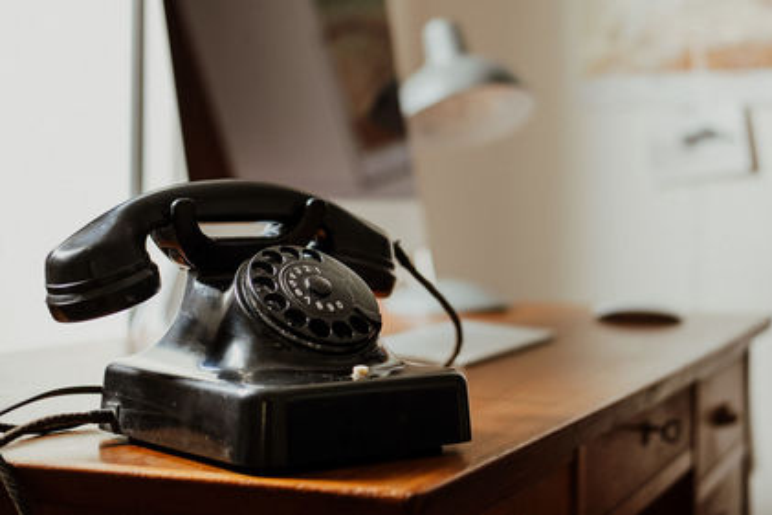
Measured from the camera, the farther of the telephone base and the desk lamp at (x=457, y=121) is the desk lamp.
The z-distance from the camera to the black rotary telephone is 0.95 meters.
Relative to the camera, the telephone receiver earpiece sits at a depth of 0.99 meters.
Pixel (x=246, y=145) sits 1.55 meters from the camera.
From where the picture was taken, pixel (x=334, y=317) is about 0.97 meters away.
Measured point to point, the desk lamp at (x=457, y=121) and the telephone base at (x=290, y=416) are 1.18 meters apart.
Measured from the camera, pixel (x=371, y=262) is 1.10 meters away.
